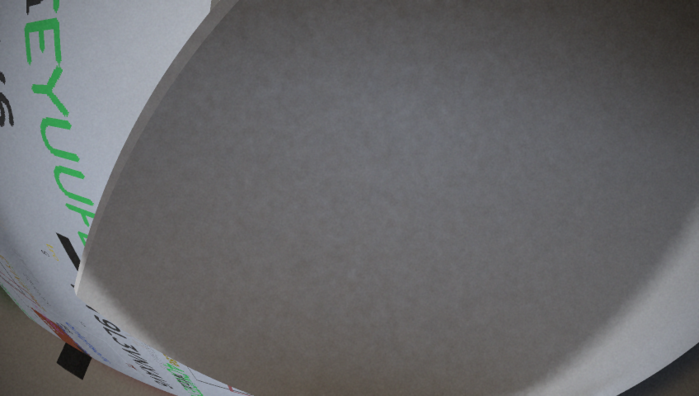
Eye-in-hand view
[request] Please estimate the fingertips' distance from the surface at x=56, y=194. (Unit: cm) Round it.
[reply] 15 cm
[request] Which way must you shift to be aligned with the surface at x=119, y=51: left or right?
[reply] left
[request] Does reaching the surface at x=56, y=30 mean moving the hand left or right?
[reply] left
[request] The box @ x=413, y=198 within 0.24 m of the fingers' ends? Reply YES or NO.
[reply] YES
